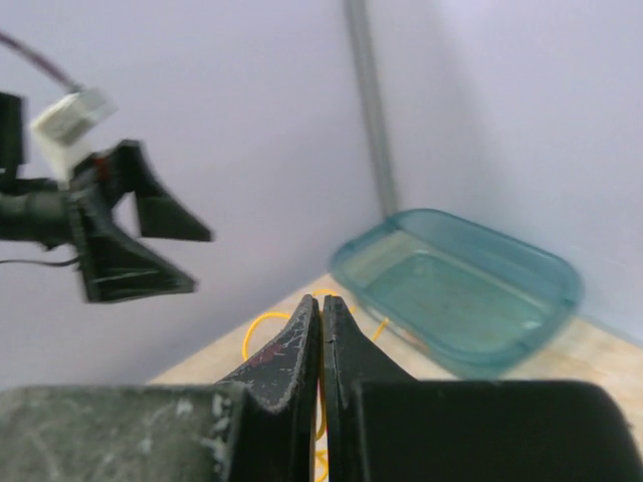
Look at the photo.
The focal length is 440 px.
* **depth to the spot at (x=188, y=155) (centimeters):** 69
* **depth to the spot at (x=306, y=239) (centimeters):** 87
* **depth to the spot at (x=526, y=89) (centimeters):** 57
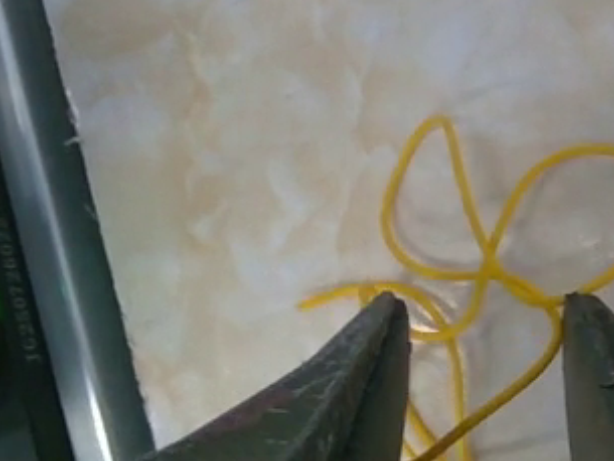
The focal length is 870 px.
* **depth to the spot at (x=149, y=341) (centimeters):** 21
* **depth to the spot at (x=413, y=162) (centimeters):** 18
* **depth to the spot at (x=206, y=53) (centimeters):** 20
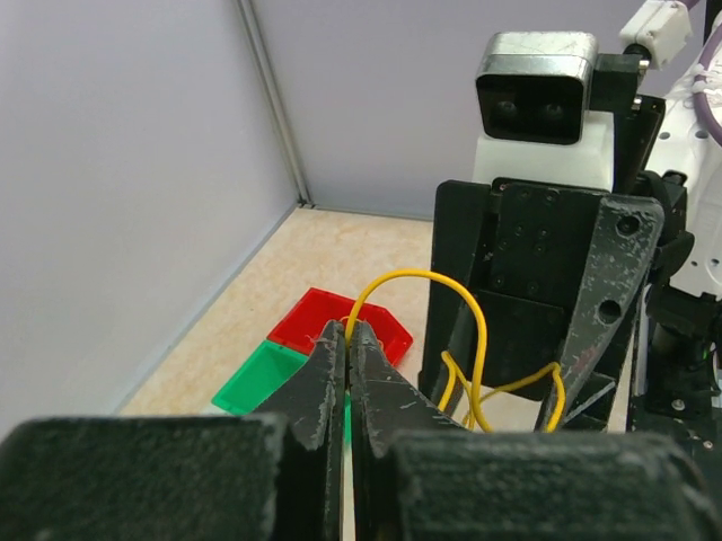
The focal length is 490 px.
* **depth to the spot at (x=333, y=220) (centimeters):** 106
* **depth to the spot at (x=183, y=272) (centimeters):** 88
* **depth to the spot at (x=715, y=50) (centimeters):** 37
